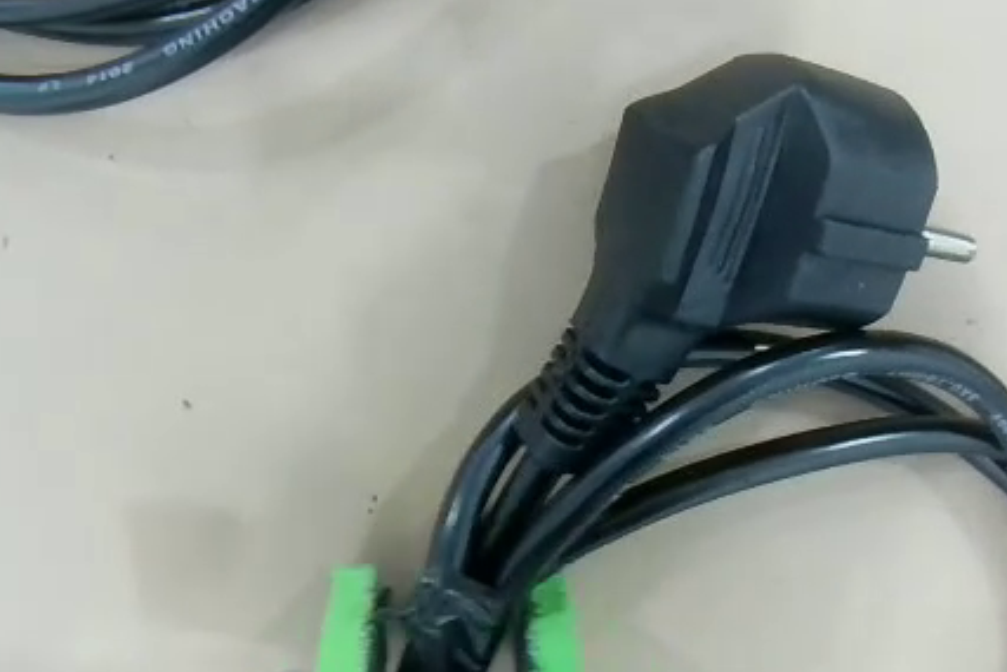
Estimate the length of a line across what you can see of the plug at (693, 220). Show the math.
True size: about 3.2 cm
Endpoints: (636, 105), (744, 323)
Size in the image = sqrt((744 - 636)^2 + (323 - 105)^2) = 243 px
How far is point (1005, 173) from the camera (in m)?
0.131
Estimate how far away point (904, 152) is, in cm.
10.0
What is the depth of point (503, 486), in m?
0.131
